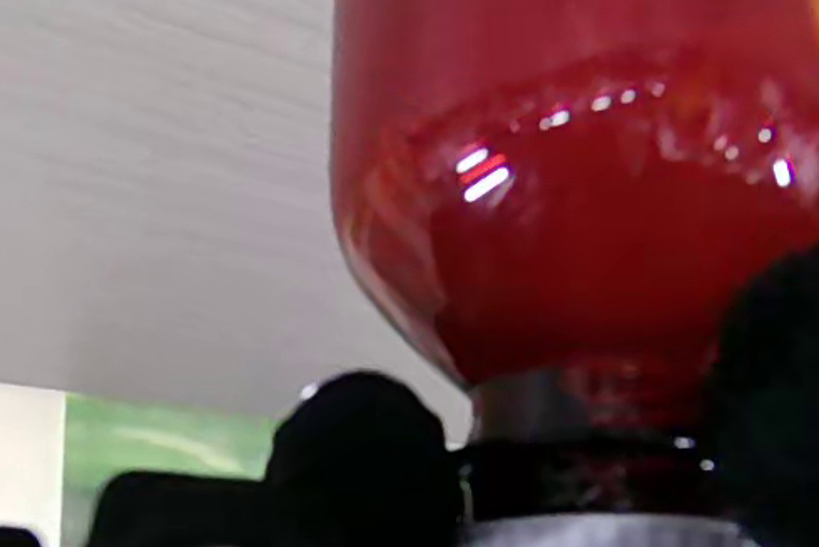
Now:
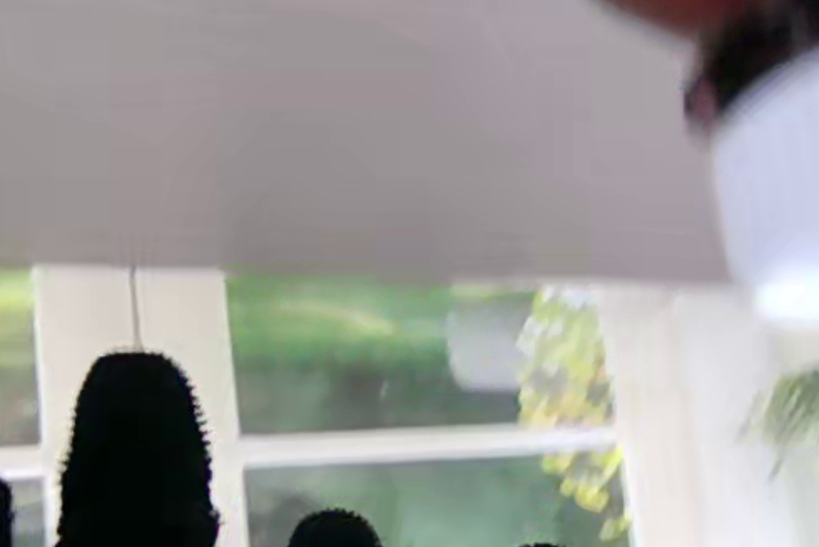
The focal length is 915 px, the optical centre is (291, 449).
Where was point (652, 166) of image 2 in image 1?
hidden
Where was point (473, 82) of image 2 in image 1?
[314, 257]
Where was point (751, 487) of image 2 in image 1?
out of view
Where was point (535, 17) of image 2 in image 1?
hidden
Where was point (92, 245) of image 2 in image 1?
out of view
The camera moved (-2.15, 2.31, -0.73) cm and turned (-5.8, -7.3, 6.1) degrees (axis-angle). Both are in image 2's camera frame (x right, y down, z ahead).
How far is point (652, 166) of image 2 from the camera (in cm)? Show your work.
Match in image 1: hidden, so can't triangulate
Depth ≈ 35.6 cm
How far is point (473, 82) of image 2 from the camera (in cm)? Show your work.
Match in image 1: (314, 257)
Lens distortion: small
Corrected for the turn = (314, 257) rotated by (5.8, 7.3, -6.1) degrees = (407, 148)
Disparity in x = 407 - 473 = -66 px
Pixels from centre = 407 - 291 = 116 px
Depth = (focal length * move right - pixels from centre * move ahead) / disparity = (915 * (-2.15) - 116 * (-0.73)) / (-66) = (-1967.25 - (-84.68)) / (-66) = -1882.57 / (-66) = 28.5 cm
